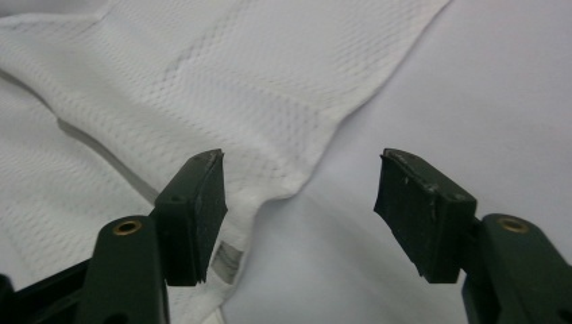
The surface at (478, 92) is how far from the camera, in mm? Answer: 165 mm.
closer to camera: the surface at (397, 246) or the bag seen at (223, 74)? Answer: The surface at (397, 246).
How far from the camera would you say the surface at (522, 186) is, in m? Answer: 0.134 m.
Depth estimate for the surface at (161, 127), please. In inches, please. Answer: 7.3 in.
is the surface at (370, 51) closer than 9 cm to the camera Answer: No.
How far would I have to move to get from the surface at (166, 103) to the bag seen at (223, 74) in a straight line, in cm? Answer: 4.4 cm.
